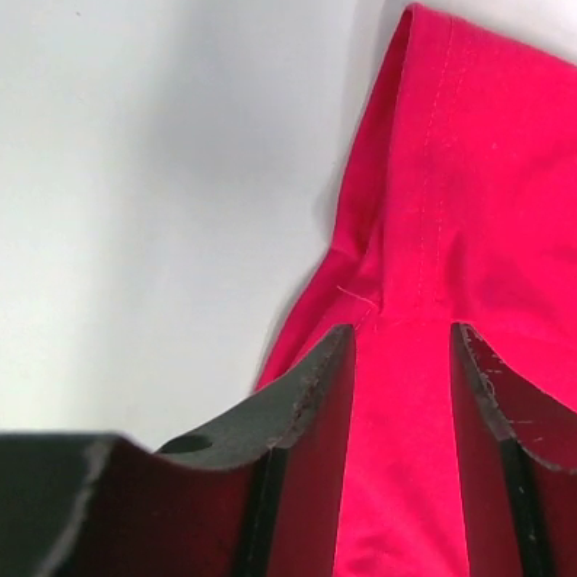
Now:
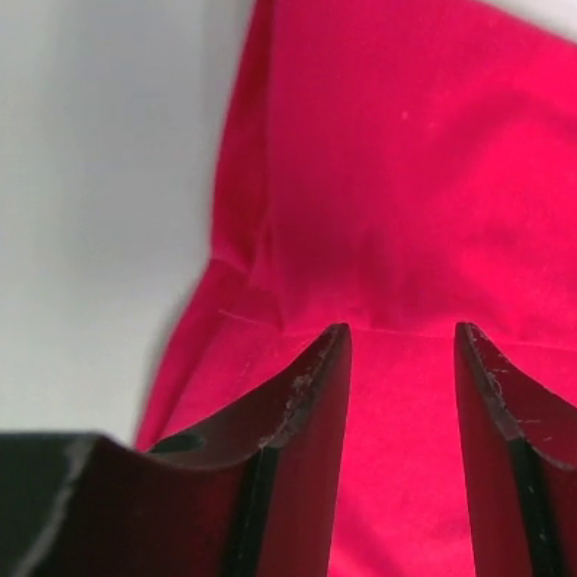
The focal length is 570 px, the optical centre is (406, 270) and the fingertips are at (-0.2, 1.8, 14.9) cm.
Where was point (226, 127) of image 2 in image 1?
[354, 145]
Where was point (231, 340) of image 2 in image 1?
[341, 315]
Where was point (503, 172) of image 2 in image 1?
[572, 197]
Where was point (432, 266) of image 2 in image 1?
[508, 271]
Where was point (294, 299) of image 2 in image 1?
[394, 286]
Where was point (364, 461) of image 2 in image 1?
[434, 441]
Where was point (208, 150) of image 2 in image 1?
[339, 163]
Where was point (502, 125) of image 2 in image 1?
[572, 159]
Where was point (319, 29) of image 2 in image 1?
[434, 77]
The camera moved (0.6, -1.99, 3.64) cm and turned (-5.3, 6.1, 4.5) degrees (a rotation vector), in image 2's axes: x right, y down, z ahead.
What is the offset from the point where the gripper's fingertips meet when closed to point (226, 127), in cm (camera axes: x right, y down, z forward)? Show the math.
Match in image 1: (354, 145)
Lens distortion: small
Corrected for the turn = (354, 145) rotated by (5.3, -6.1, -4.5) degrees = (278, 93)
Parallax in x = 278 − 226 = 52 px
Pixels from centre = 278 − 406 = -128 px
Depth = (focal length × move right − pixels from centre × move ahead) / parallax = (570 × 0.6 − (-128) × 3.64) / 52 = (342 − (-465.92)) / 52 = 807.92 / 52 = 15.5 cm
Right of the camera = (x − centre x) × depth / focal length = (226 − 406) × 15.5 / 570 = -4.9 cm
Down from the camera = (y − centre y) × depth / focal length = (127 − 270) × 15.5 / 570 = -3.9 cm
From the fingertips = (right, down, depth) − fingertips = (-4.9, -3.9, 15.5) − (-0.2, 1.8, 14.9) = (-4.7, -5.7, 0.6) cm
Would the fingertips close on that exact spot? no
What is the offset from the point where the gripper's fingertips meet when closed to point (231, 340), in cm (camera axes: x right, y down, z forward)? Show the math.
Match in image 1: (341, 315)
Lens distortion: small
Corrected for the turn = (341, 315) rotated by (5.3, -6.1, -4.5) degrees = (281, 270)
Parallax in y = 270 − 340 = -70 px
Pixels from centre = 270 − 270 = 0 px
Depth = (focal length × move down − pixels from centre × move ahead) / parallax = (570 × (-1.99) − 0 × 3.64) / (-70) = (-1134.3 − 0) / (-70) = -1134.3 / (-70) = 16.2 cm
Right of the camera = (x − centre x) × depth / focal length = (231 − 406) × 16.2 / 570 = -5.0 cm
Down from the camera = (y − centre y) × depth / focal length = (340 − 270) × 16.2 / 570 = 2.0 cm
From the fingertips = (right, down, depth) − fingertips = (-5.0, 2.0, 16.2) − (-0.2, 1.8, 14.9) = (-4.8, 0.2, 1.3) cm
Would the fingertips close on that exact spot? maybe
